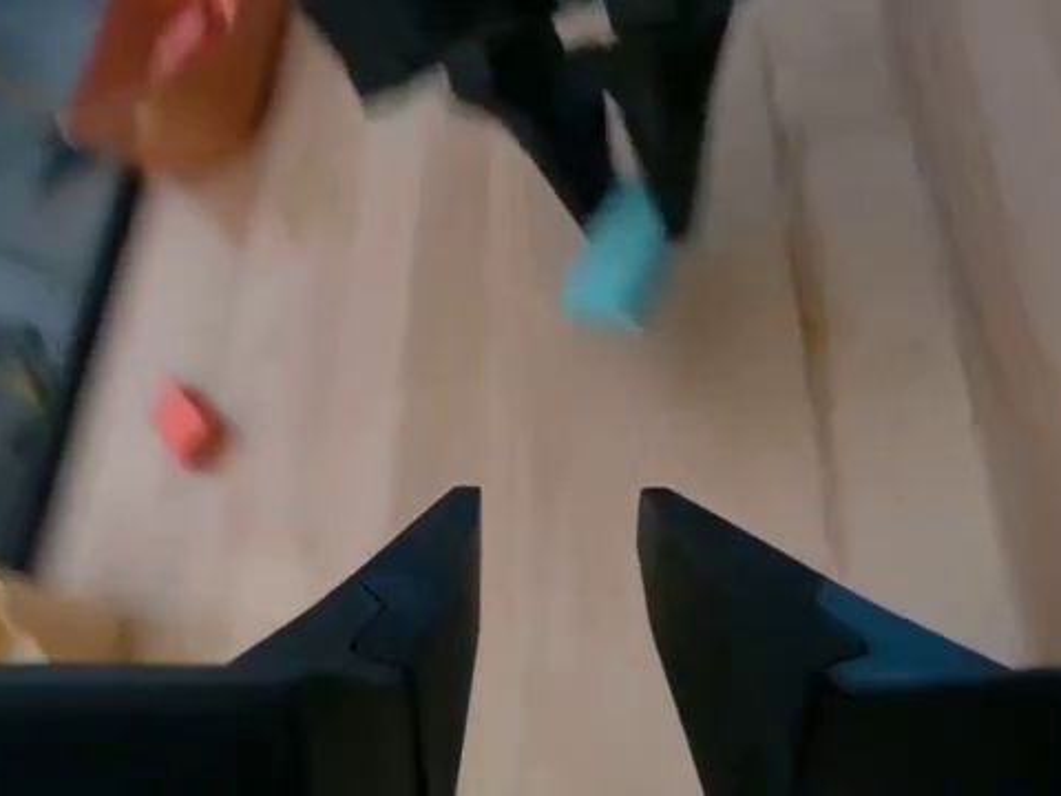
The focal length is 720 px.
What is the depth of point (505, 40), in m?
0.242
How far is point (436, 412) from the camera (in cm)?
34.2
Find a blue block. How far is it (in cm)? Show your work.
Location: (620, 268)
Opposite edges: (585, 245), (664, 275)
Size in the image = sqrt((664 - 585)**2 + (275 - 245)**2) = 85 px
Physical size ~ 3.0 cm
Depth = focal length * physical size / size in the image = 720 * 3.0 / 85 = 25.4 cm
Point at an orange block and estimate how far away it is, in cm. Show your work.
Location: (186, 419)
Opposite edges: (166, 444), (207, 403)
Size in the image = sqrt((207 - 166)**2 + (444 - 403)**2) = 58 px
Physical size ~ 3.3 cm
Depth = focal length * physical size / size in the image = 720 * 3.3 / 58 = 41.0 cm
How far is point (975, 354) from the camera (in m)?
0.232
